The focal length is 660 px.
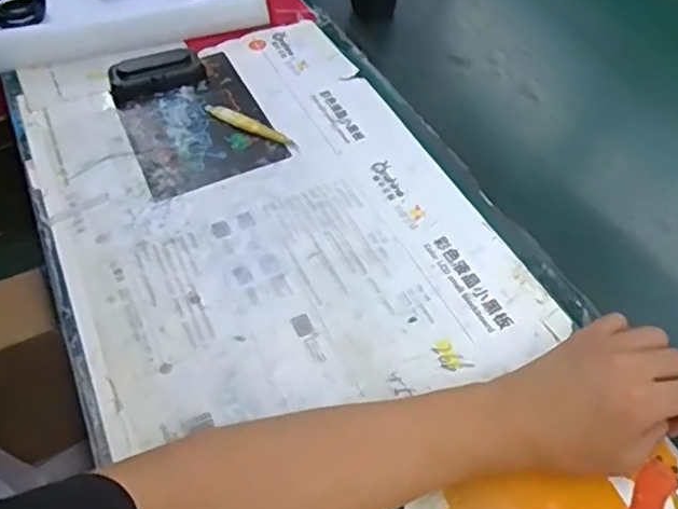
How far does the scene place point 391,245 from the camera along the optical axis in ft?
2.029

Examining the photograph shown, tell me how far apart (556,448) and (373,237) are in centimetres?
25.5

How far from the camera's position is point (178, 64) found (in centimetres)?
76.4

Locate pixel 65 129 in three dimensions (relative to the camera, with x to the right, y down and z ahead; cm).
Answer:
(-30.1, -13.8, 72.8)

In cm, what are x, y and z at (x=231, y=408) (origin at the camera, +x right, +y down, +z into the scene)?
(-8.2, 11.5, 52.2)

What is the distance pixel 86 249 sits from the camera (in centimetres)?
62.3

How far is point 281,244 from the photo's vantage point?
0.615m

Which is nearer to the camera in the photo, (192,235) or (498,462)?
(498,462)

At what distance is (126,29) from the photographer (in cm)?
81.3

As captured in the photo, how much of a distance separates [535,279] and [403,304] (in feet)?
0.391

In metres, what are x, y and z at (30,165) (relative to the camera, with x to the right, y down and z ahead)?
(-0.321, -0.094, 0.694)

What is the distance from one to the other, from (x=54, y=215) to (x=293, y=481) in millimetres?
378

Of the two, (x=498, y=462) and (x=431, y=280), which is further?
(x=431, y=280)

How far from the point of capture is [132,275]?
0.601m

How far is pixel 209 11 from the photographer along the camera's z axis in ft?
2.698

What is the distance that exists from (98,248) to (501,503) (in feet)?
1.332

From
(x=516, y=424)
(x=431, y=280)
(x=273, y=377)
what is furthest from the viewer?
(x=431, y=280)

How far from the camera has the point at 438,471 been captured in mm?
440

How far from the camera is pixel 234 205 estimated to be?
2.125 feet

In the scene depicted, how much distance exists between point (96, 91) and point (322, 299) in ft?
1.323

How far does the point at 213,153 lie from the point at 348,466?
38.6cm

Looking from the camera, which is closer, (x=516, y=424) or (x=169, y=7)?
(x=516, y=424)

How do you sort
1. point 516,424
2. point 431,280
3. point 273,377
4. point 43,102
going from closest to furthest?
1. point 516,424
2. point 273,377
3. point 431,280
4. point 43,102
